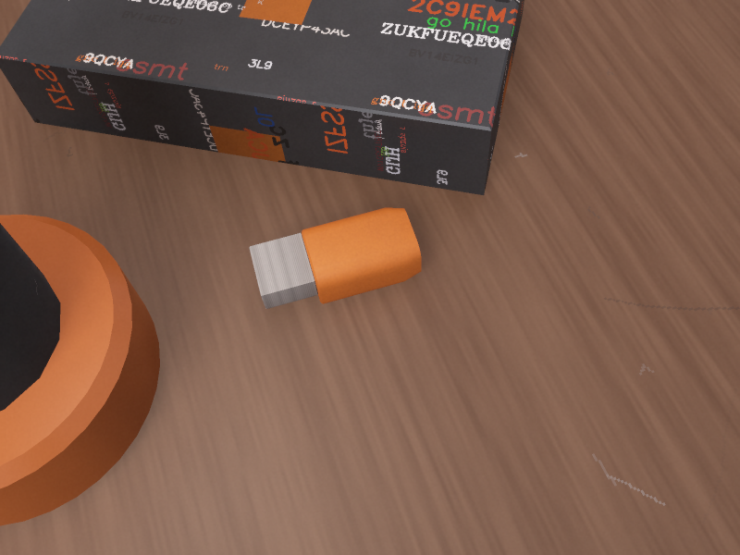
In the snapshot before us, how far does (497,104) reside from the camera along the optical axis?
0.247 meters

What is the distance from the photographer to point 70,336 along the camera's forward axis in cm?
21.4

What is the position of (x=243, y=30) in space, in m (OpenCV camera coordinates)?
(-0.044, -0.086, 0.270)

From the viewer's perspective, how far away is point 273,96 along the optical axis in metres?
0.254

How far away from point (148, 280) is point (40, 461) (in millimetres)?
79

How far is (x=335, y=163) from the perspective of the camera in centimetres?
27.6

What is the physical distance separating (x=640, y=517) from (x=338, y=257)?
0.116 metres

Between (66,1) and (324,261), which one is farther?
(66,1)

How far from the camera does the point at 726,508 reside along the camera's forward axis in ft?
0.703

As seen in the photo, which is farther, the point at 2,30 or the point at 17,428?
the point at 2,30

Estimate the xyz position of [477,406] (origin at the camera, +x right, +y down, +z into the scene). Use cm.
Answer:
(3.3, 3.9, 23.3)

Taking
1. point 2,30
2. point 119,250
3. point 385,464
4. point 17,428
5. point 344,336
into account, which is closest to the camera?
point 17,428

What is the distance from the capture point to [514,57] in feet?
1.000

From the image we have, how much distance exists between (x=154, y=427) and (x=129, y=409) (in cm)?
1.7

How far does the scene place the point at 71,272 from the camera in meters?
0.224

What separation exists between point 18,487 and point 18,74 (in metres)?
0.152

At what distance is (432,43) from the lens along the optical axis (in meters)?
0.261
